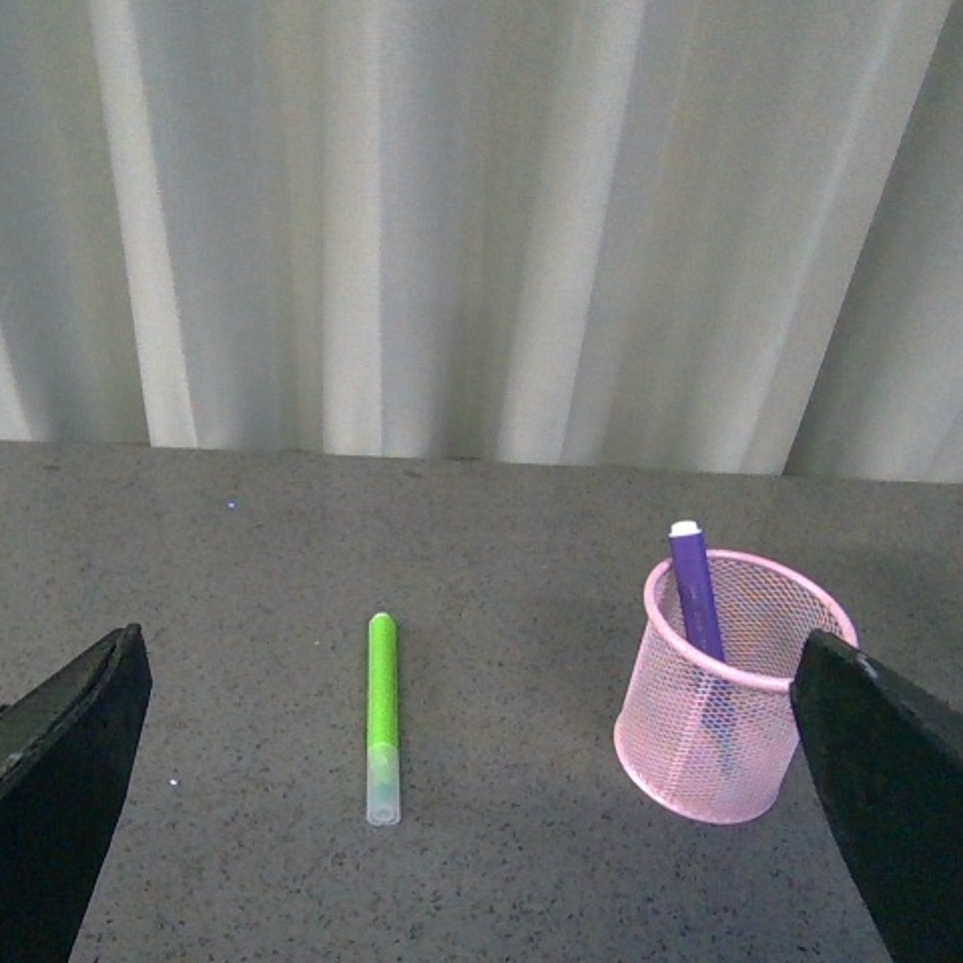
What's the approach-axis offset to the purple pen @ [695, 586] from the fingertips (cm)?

approx. 22.2 centimetres

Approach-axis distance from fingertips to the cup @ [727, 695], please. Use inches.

approx. 6.6 inches

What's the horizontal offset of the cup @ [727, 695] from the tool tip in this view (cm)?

13.2 centimetres right

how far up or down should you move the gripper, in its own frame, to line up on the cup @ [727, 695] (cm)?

17.0 centimetres down

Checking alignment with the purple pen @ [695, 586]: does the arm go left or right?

right

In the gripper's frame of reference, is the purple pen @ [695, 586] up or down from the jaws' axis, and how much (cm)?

15.4 centimetres down

